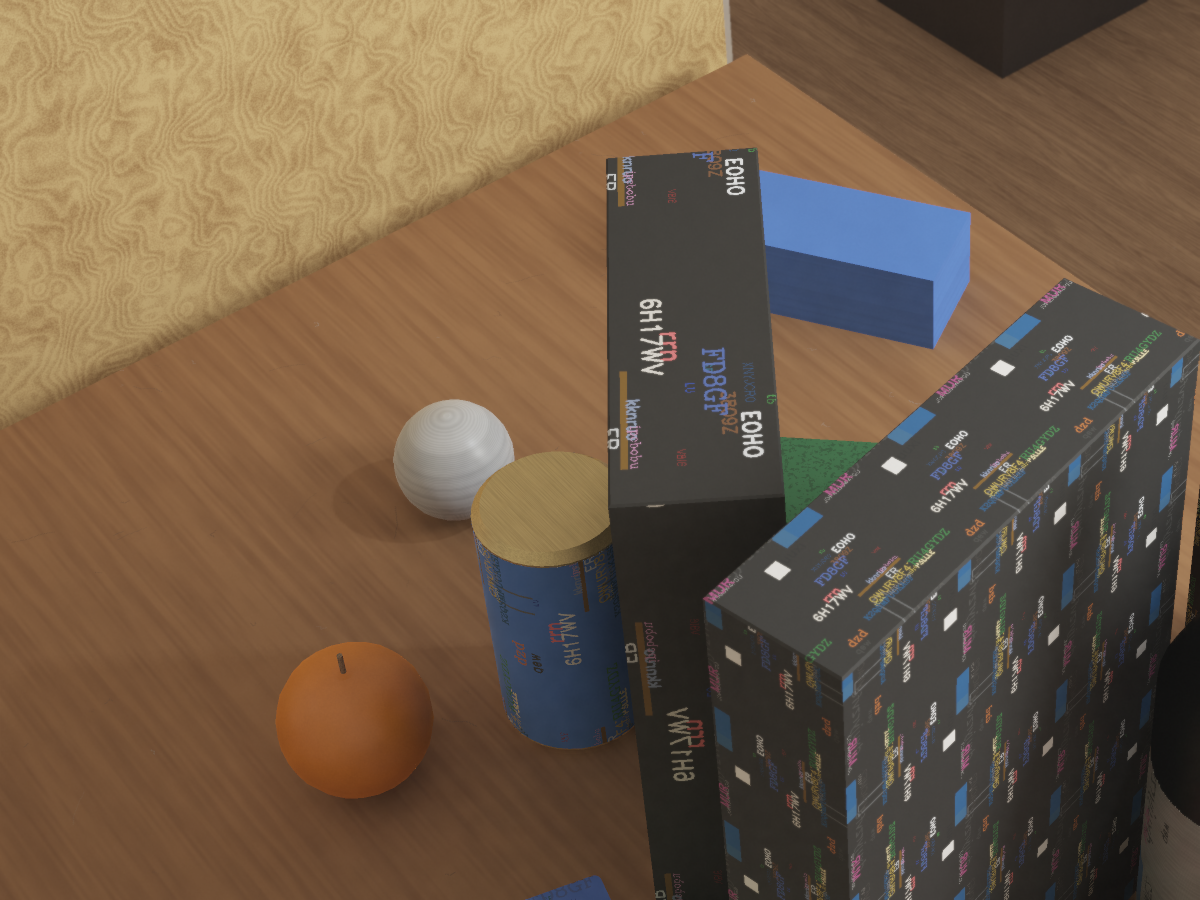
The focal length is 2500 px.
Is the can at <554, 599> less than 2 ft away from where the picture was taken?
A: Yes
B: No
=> B
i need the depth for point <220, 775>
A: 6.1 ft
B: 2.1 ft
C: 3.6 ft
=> C
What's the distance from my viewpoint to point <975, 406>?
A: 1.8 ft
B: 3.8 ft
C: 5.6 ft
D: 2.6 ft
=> D
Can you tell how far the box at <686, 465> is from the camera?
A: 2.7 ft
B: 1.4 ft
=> A
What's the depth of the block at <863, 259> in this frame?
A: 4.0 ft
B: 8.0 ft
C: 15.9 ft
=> A
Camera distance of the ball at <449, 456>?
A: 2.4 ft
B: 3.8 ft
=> B
